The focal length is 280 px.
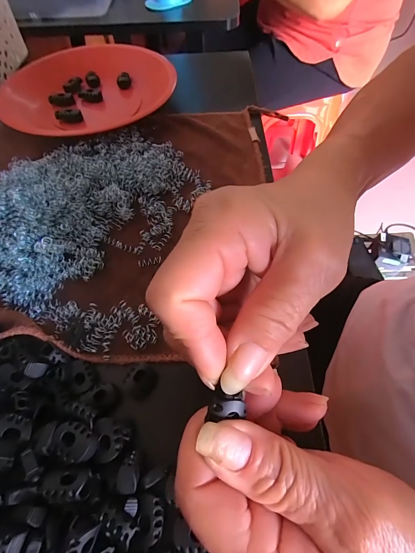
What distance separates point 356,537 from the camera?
0.090 meters

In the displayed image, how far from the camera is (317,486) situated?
0.324ft

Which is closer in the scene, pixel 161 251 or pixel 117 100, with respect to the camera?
pixel 161 251

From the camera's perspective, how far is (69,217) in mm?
237

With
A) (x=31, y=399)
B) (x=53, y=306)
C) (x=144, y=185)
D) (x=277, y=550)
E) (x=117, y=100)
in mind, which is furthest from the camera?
(x=117, y=100)

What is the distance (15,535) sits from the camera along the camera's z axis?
0.122 meters

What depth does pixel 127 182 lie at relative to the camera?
25.8cm

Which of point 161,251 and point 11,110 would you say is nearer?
point 161,251

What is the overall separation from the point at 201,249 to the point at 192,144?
23.5cm

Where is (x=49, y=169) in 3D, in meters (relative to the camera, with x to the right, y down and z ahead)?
(-0.143, -0.098, 0.259)

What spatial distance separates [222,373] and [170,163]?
222 mm

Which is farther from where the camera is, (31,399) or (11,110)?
(11,110)

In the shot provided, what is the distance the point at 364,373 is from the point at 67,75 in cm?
48.7

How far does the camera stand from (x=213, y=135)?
30.6 cm

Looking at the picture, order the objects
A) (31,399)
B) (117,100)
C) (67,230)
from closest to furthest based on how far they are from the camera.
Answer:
(31,399) < (67,230) < (117,100)

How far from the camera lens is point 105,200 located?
0.821ft

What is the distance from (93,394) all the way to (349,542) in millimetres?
145

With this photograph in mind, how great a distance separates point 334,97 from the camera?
85.1 centimetres

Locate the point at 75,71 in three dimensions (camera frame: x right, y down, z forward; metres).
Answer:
(-0.169, -0.262, 0.365)

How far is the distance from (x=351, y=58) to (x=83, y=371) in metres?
0.934

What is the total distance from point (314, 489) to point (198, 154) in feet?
0.935

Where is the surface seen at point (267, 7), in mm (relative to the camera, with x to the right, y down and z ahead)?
(161, -726, 769)

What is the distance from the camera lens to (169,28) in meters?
0.480
